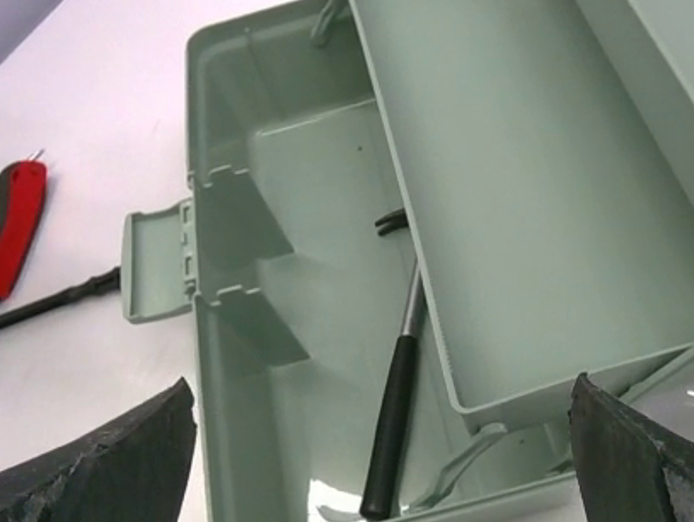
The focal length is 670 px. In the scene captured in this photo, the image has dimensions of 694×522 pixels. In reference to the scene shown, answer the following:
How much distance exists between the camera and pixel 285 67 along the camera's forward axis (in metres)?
0.60

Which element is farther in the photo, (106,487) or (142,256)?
(142,256)

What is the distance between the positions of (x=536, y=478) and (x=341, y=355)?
0.537ft

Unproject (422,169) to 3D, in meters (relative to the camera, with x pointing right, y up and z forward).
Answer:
(0.045, 0.054, 0.402)

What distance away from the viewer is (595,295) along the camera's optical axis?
33.4cm

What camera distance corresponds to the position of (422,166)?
0.40 meters

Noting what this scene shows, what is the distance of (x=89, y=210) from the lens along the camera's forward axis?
64.5cm

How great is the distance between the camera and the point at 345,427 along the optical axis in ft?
1.50

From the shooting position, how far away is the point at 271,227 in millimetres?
527

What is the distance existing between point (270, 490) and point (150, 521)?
11.76 inches

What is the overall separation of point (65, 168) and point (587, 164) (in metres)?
0.52

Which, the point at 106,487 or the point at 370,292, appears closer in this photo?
the point at 106,487

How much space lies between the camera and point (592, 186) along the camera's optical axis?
0.37 metres

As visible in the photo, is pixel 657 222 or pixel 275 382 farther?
pixel 275 382

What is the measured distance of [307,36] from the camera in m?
0.58

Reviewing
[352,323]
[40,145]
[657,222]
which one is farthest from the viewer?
[40,145]

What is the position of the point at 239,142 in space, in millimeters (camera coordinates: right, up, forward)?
(-92, 102, 605)

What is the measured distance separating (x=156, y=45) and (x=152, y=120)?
12.2 cm

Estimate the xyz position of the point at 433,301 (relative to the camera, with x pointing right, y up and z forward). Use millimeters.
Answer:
(40, -19, 305)

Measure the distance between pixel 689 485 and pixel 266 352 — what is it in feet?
1.34

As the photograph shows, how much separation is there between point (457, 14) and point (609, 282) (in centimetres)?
23.8

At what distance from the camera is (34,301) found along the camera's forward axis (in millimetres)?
597

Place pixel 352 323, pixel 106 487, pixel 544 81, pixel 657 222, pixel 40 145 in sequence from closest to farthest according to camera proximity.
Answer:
pixel 106 487, pixel 657 222, pixel 544 81, pixel 352 323, pixel 40 145
